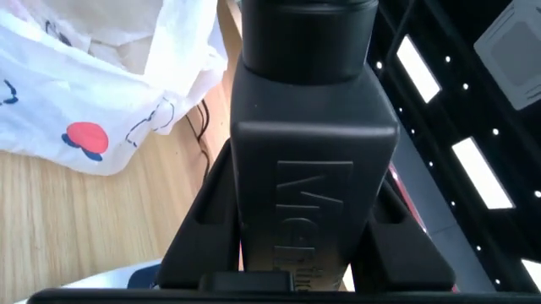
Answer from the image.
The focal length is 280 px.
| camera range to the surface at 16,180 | 17.3 cm. |
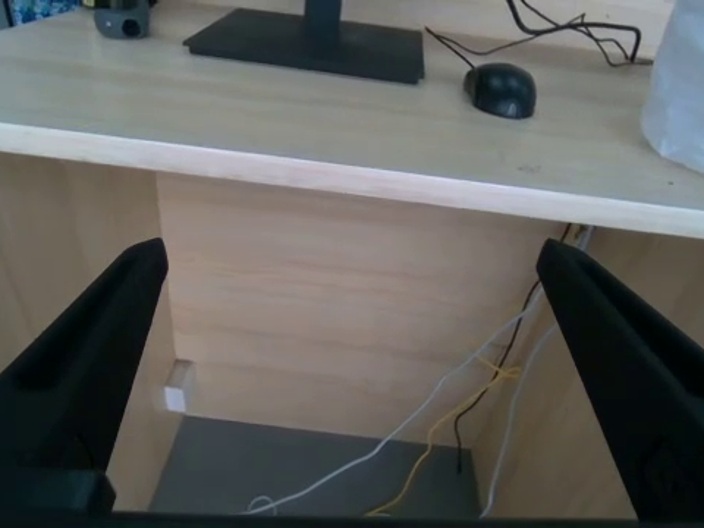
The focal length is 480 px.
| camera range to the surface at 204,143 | 28.0 cm. |
